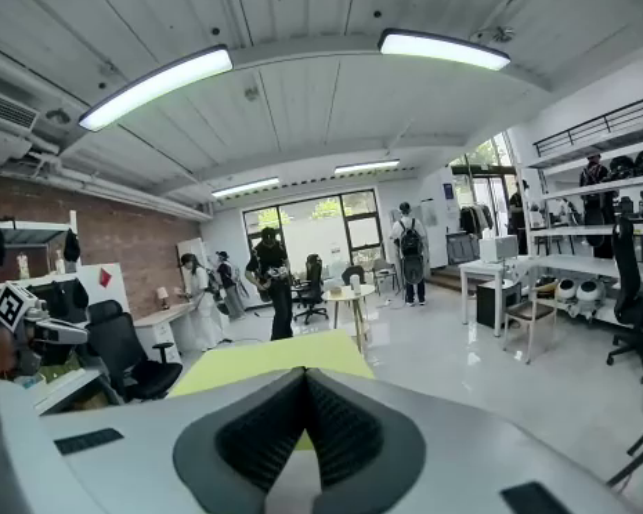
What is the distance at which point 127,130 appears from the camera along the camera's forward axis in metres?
1.956

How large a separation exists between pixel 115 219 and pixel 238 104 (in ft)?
9.764

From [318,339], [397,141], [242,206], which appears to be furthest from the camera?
[242,206]

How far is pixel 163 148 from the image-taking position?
2.716 m

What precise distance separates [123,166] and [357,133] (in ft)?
14.290

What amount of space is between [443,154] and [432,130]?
1439 mm

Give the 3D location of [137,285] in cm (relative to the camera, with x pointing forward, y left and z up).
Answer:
(317.2, 349.3, -51.7)

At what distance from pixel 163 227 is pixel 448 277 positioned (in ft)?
25.654

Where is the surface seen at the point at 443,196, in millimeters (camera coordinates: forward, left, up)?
(6340, -3952, 1955)

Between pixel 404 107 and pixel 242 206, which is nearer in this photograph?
pixel 404 107

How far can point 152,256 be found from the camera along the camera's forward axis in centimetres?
380.5

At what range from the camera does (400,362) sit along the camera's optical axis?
2.451 m

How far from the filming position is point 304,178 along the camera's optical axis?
18.520ft

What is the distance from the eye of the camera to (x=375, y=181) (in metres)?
5.942

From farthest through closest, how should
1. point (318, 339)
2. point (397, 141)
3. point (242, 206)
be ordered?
point (242, 206) → point (397, 141) → point (318, 339)

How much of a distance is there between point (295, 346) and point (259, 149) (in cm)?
377.4

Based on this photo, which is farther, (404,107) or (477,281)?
(477,281)

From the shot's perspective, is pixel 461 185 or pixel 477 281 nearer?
pixel 477 281

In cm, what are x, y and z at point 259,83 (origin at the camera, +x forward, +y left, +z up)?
(205.3, 69.1, 207.1)

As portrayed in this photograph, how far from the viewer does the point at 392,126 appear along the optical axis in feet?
12.087

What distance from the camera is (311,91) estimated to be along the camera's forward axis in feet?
7.967

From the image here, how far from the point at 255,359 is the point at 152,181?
15.277 feet

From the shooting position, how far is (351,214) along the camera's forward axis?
591.3 centimetres
